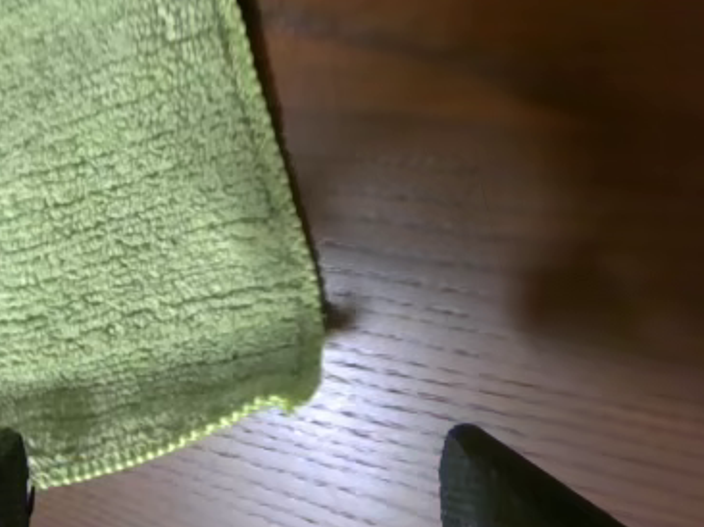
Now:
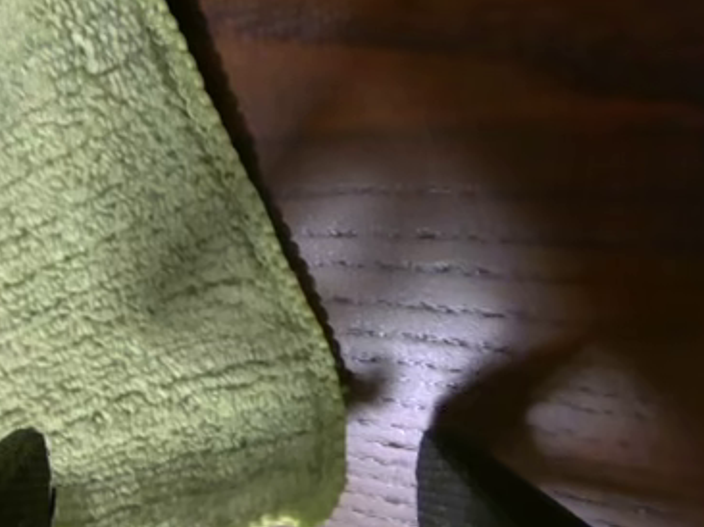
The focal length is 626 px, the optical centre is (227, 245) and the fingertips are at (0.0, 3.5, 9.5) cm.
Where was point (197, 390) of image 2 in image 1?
[203, 309]
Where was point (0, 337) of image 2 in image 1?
[40, 250]
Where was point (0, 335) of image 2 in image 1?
[41, 248]
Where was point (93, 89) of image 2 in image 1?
[168, 52]
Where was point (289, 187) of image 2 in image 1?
[304, 149]
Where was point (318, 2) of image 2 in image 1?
[350, 15]
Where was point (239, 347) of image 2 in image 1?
[244, 275]
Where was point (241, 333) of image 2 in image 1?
[248, 264]
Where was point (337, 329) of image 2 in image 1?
[324, 268]
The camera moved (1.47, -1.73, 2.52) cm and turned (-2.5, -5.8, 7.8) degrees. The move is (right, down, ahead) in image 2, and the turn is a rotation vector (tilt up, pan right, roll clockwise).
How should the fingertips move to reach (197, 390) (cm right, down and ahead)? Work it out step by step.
Match in image 1: (203, 309)
Lens distortion: small
Without the rotation = (203, 309) rotated by (2.5, 5.8, -7.8) degrees = (273, 280)
Disparity in y = 280 - 390 = -110 px
Pixels from centre = 280 - 245 = 35 px
Depth = (focal length * move down - pixels from centre * move ahead) / disparity = (626 * (-1.73) - 35 * 2.52) / (-110) = (-1082.98 - 88.2) / (-110) = -1171.18 / (-110) = 10.6 cm
Right of the camera = (x - centre x) * depth / focal length = (197 - 227) * 10.6 / 626 = -0.5 cm
Down from the camera = (y - centre y) * depth / focal length = (390 - 245) * 10.6 / 626 = 2.5 cm
Offset = (right, down, depth) - fingertips = (-0.5, 2.5, 10.6) - (0.0, 3.5, 9.5) = (-0.5, -1.0, 1.1) cm
Between the fingers? maybe
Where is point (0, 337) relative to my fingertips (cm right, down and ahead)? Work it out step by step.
Match in image 1: (40, 250)
Lens distortion: small
Without the rotation = (40, 250) rotated by (2.5, 5.8, -7.8) degrees = (108, 243)
Disparity in x = 108 - 0 = 108 px
Pixels from centre = 108 - 227 = -119 px
Depth = (focal length * move right - pixels from centre * move ahead) / disparity = (626 * 1.47 - (-119) * 2.52) / 108 = (920.22 - (-299.88)) / 108 = 1220.1 / 108 = 11.3 cm
Right of the camera = (x - centre x) * depth / focal length = (0 - 227) * 11.3 / 626 = -4.1 cm
Down from the camera = (y - centre y) * depth / focal length = (337 - 245) * 11.3 / 626 = 1.7 cm
Offset = (right, down, depth) - fingertips = (-4.1, 1.7, 11.3) - (0.0, 3.5, 9.5) = (-4.1, -1.8, 1.8) cm
Between the fingers? no
